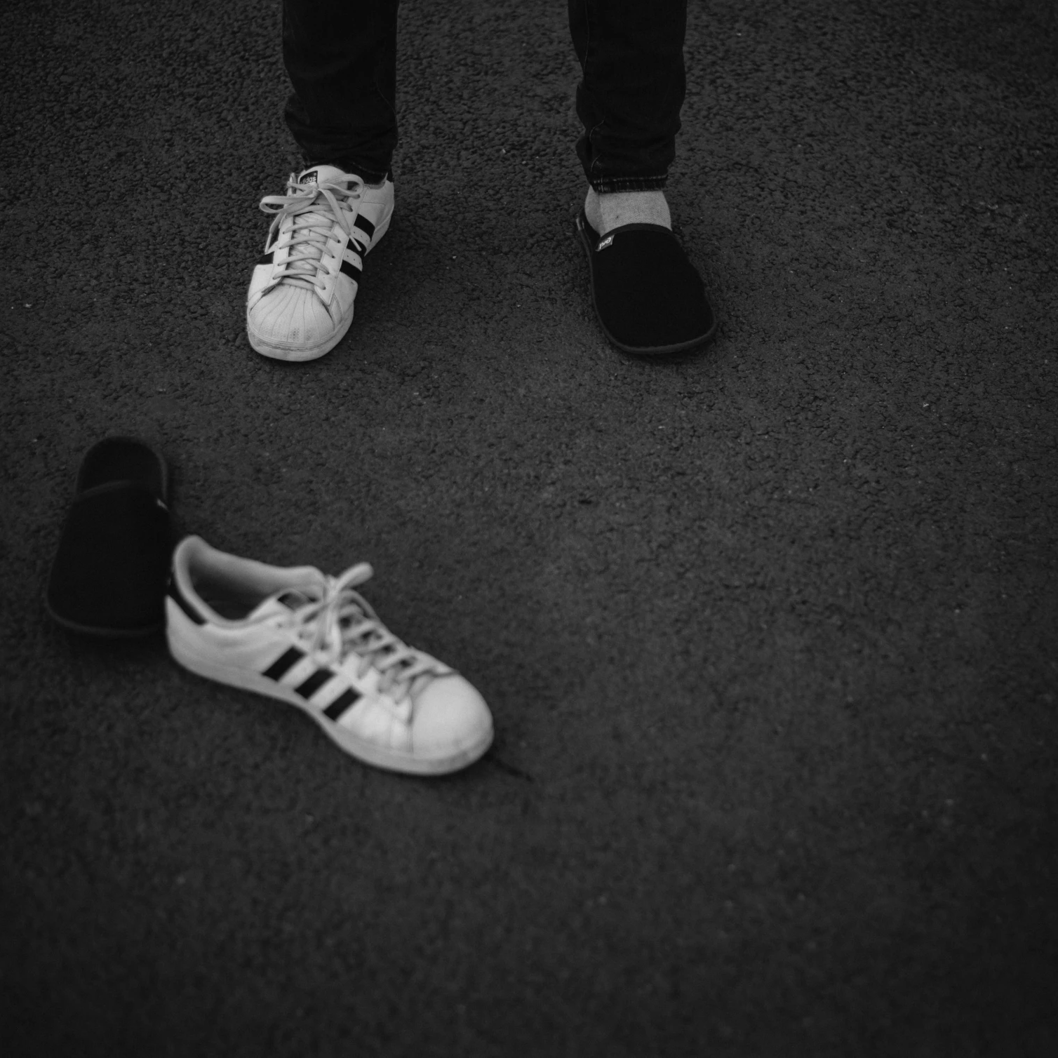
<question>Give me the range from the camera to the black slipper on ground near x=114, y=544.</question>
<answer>Approximately 0.990m.</answer>
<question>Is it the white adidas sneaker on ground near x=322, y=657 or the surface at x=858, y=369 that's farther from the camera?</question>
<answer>I think the surface at x=858, y=369.</answer>
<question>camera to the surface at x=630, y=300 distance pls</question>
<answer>Estimated at 1.214m.</answer>
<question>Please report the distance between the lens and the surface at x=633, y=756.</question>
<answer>Its depth is about 0.963m.</answer>
